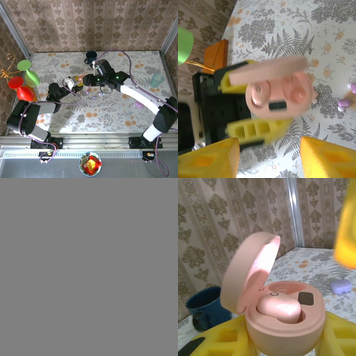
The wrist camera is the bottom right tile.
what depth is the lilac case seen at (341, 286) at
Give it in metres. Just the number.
0.401
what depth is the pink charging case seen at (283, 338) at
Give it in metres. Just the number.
0.054
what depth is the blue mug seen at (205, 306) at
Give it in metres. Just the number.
0.323
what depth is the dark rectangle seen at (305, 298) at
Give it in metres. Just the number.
0.078
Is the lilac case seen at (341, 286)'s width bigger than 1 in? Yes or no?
Yes.
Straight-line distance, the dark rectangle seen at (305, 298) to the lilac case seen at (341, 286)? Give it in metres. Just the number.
0.357
